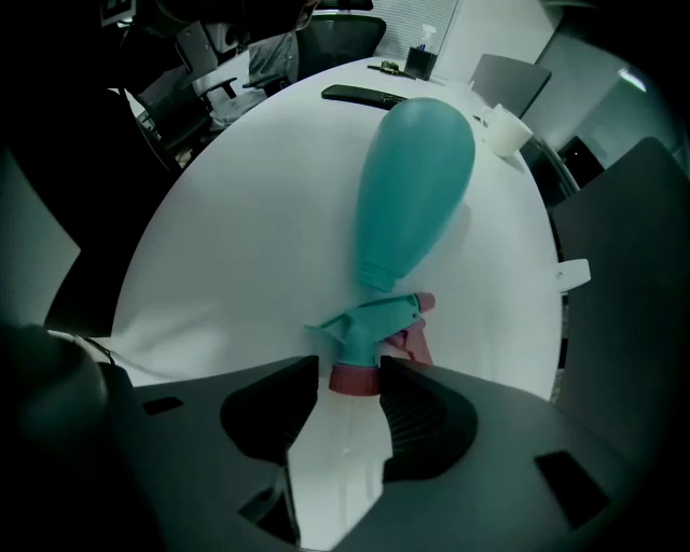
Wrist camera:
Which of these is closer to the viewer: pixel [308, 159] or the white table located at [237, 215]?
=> the white table located at [237, 215]
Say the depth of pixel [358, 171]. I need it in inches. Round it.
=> around 6 inches
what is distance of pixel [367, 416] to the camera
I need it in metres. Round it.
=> around 0.10 metres
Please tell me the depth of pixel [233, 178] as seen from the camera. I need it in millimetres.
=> around 146 millimetres
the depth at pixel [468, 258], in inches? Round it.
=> around 5 inches
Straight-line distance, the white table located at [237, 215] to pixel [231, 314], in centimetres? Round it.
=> around 9 centimetres
